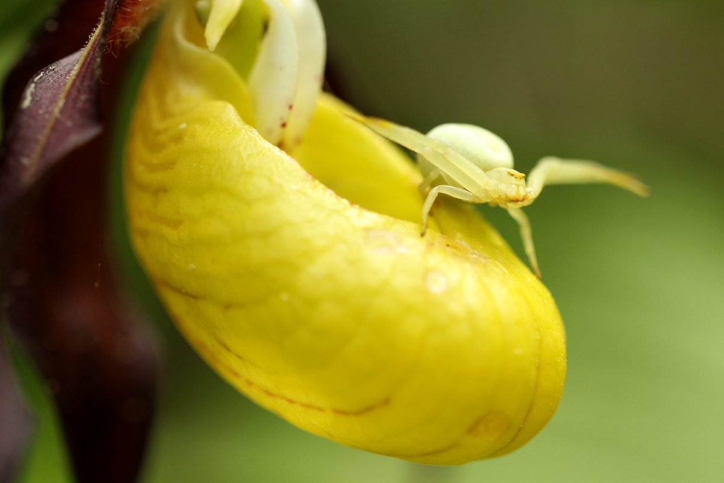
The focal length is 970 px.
> Give me the longest visible dimension of the white crab spider.
about 1.8cm
